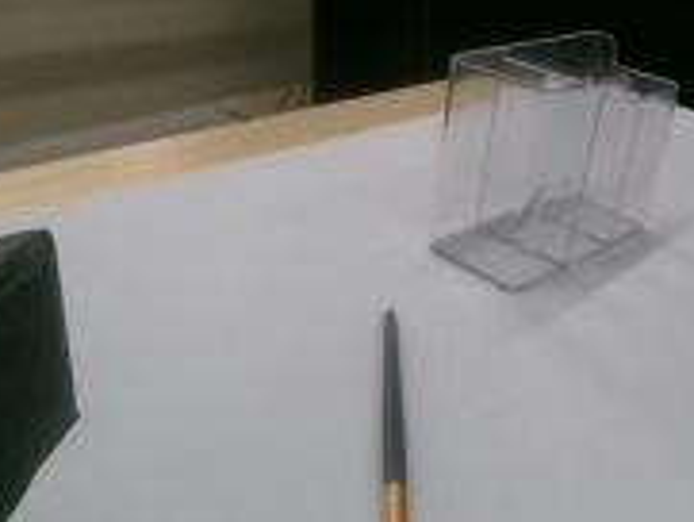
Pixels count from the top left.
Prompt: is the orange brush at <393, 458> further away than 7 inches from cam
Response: yes

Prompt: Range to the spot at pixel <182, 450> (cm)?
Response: 28.5 centimetres

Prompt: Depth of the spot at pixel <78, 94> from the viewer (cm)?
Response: 163.5 centimetres

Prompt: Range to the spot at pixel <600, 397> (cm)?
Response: 32.7 centimetres

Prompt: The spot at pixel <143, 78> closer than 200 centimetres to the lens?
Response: yes

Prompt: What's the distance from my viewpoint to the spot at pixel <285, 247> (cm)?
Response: 41.8 centimetres

